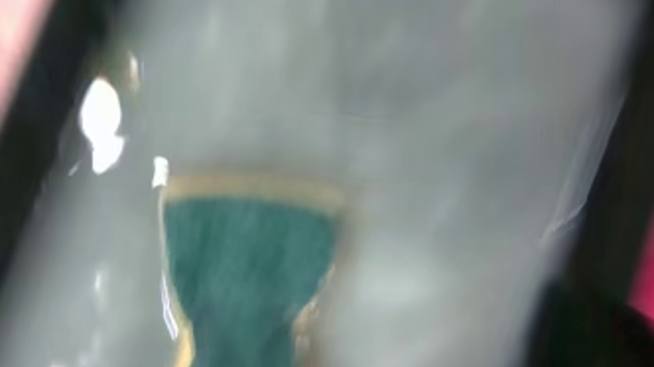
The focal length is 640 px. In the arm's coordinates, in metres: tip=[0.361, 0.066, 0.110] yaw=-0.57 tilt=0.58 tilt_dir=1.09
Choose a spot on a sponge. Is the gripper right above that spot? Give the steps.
Sponge: pixel (245, 296)
Where the gripper would land: (257, 234)
Offset right in the picture ≈ -0.004 m
Offset up in the picture ≈ -0.022 m
Picture right, in the arm's axes = (cos(yaw), sin(yaw)) = (cos(-0.57), sin(-0.57)) = (0.842, -0.540)
Picture up, in the arm's axes = (-sin(yaw), cos(yaw)) = (0.540, 0.842)
Move = offset right × picture right + offset up × picture up = -0.004 × (0.842, -0.540) + (-0.022) × (0.540, 0.842) = (-0.015, -0.016) m
Target = tip + move = (0.361, 0.066) + (-0.015, -0.016) = (0.346, 0.050) m
Length of the move = √((-0.015)² + (-0.016)²) = 0.022 m
Lined up (within 0.02 m)? 0.022 ≥ 0.02, so no
